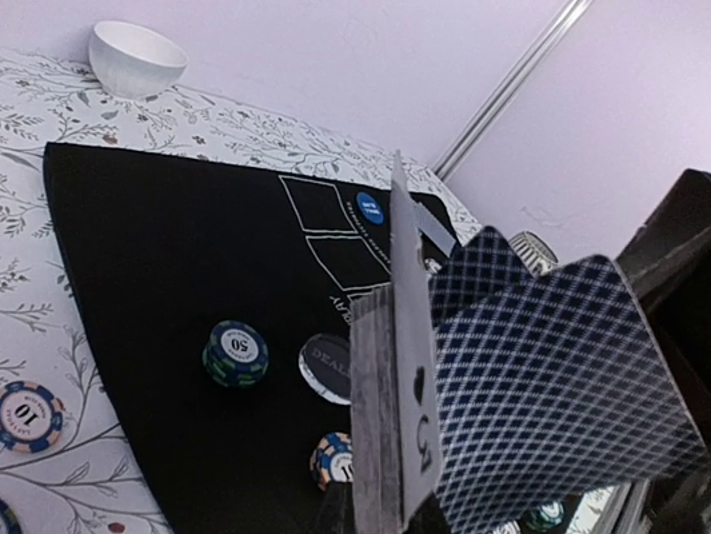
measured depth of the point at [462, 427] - 103 mm
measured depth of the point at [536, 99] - 878 mm
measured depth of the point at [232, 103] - 616 mm
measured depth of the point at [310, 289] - 401 mm
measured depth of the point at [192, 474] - 216 mm
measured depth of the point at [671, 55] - 671 mm
